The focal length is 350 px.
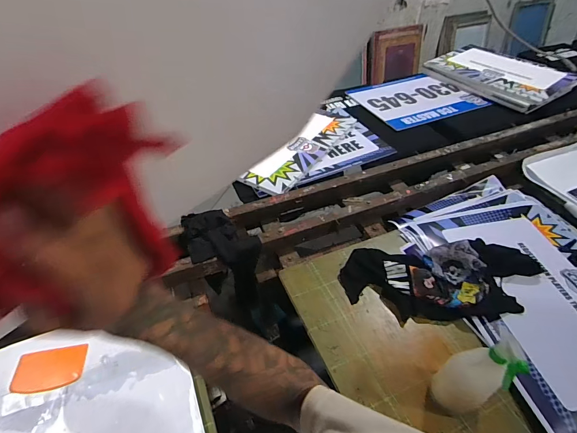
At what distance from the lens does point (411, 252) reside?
0.95 m

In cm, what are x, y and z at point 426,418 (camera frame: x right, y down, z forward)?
(26.9, 39.3, 66.4)

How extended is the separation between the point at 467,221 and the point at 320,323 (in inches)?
22.21

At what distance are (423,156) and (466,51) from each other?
97.1cm

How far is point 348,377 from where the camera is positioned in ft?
2.34

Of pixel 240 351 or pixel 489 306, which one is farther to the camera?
pixel 489 306

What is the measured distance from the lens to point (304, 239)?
1.01 m

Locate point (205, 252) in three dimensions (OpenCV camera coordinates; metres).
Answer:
(-0.225, 0.099, 0.933)

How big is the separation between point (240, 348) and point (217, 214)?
27.56 inches

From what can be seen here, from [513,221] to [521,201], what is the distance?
0.12 metres

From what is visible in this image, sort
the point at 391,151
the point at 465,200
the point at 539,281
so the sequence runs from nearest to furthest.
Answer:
the point at 539,281 → the point at 465,200 → the point at 391,151

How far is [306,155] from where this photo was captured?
4.191 feet

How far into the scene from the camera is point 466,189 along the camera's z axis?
115.1 cm

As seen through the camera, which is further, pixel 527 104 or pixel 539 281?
pixel 527 104

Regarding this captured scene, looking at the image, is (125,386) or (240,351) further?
(125,386)

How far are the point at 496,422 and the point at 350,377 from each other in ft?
0.89

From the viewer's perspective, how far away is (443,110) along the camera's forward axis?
149.4 cm

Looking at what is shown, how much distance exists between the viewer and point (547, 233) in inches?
37.81

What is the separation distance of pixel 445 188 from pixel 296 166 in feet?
1.65

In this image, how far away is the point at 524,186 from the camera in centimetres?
114.4

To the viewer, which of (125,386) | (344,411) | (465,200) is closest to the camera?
(344,411)

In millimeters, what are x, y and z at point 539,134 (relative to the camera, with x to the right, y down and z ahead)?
(894, -293, 1237)

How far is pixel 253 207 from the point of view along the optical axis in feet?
3.43
